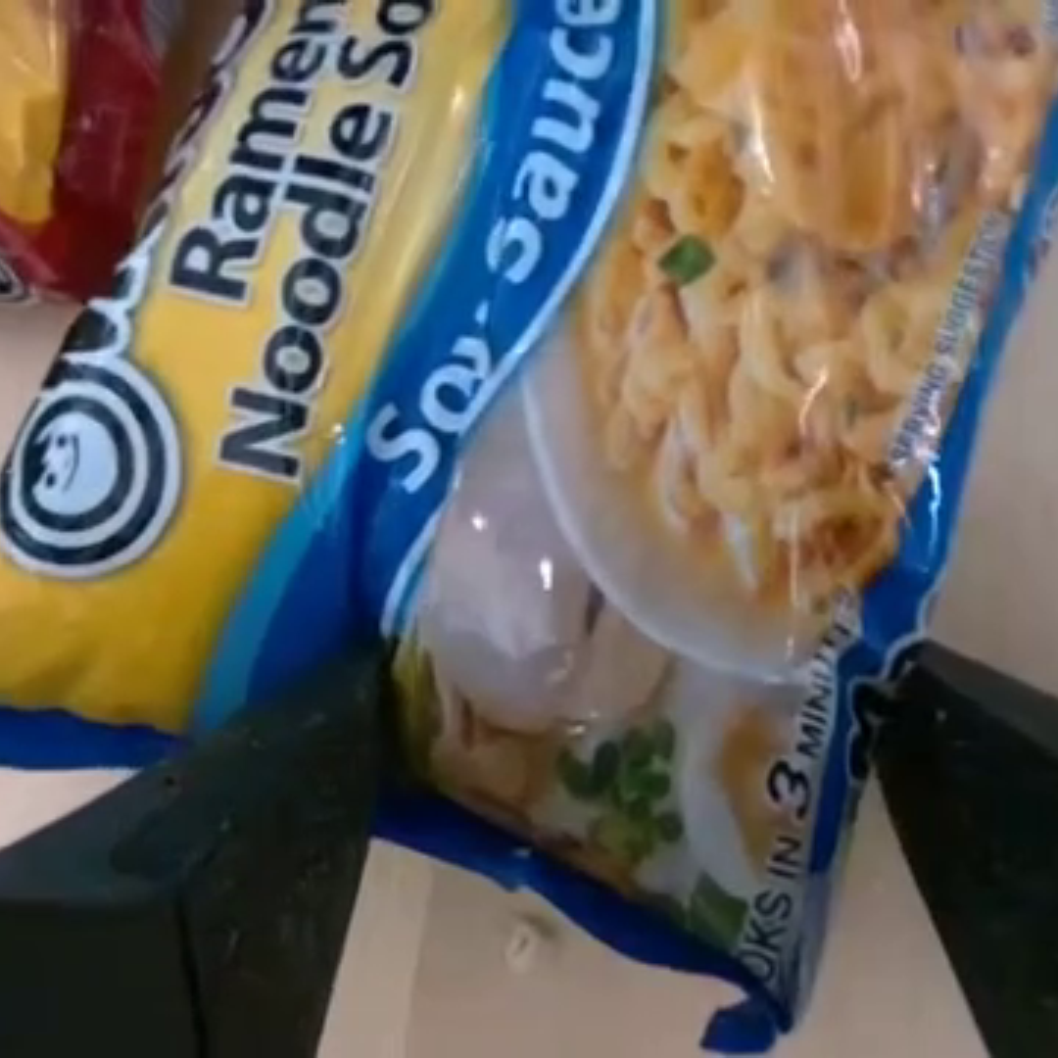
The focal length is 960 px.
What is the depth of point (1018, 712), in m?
0.082
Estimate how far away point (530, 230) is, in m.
0.092
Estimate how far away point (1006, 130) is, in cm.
8.6
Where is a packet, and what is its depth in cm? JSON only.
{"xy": [506, 401], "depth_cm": 9.3}
